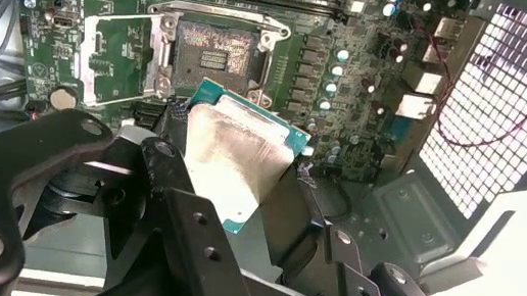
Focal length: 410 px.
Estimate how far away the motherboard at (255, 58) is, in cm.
30.0
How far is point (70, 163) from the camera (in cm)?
9.3
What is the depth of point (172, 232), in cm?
8.2
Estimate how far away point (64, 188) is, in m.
0.10
